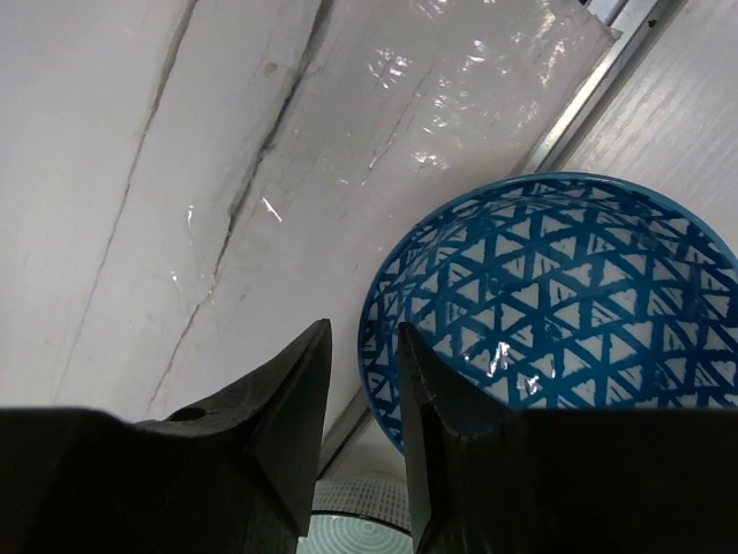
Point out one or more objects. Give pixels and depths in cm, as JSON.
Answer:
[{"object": "metal rail", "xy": [600, 81], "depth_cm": 16.1}, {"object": "blue-patterned bowl", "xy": [554, 300], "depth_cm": 18.1}]

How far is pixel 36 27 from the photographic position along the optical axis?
0.200 metres

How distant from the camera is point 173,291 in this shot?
22.5 centimetres

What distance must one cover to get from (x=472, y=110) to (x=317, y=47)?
0.063 meters

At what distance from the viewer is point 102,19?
19.3 cm

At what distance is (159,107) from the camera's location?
0.653 feet

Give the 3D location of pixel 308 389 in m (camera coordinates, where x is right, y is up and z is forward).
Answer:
(-0.016, -0.026, 0.103)

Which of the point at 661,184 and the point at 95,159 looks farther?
the point at 95,159

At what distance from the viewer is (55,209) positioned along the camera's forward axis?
0.229 metres

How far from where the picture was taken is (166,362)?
238 mm

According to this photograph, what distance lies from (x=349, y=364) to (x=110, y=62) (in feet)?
0.566

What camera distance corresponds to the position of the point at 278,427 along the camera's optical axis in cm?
7.5

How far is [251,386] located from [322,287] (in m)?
0.114

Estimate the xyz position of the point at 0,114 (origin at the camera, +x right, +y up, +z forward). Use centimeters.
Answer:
(-18.4, 7.8, 21.8)

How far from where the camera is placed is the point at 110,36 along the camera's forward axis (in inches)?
7.66

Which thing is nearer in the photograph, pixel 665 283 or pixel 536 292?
pixel 665 283

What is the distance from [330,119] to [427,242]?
0.069m

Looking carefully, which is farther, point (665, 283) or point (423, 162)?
point (423, 162)
